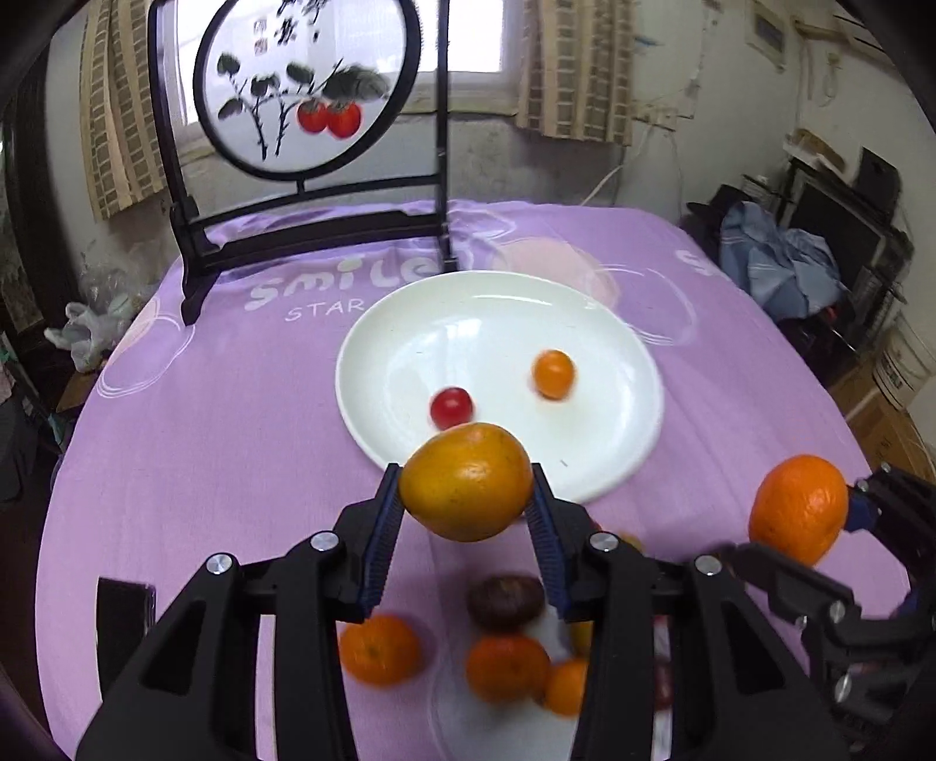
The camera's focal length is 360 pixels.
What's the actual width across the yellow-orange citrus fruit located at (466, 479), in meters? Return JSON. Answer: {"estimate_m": 0.037}
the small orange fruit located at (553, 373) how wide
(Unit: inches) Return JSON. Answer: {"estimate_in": 1.4}
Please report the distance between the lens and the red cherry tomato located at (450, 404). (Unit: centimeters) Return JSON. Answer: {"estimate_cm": 24.4}
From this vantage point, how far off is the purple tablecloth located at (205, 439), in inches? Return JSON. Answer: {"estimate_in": 9.7}
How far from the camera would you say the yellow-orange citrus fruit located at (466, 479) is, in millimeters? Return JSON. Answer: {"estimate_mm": 94}
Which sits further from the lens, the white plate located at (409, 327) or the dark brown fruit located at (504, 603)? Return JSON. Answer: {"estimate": "white plate"}
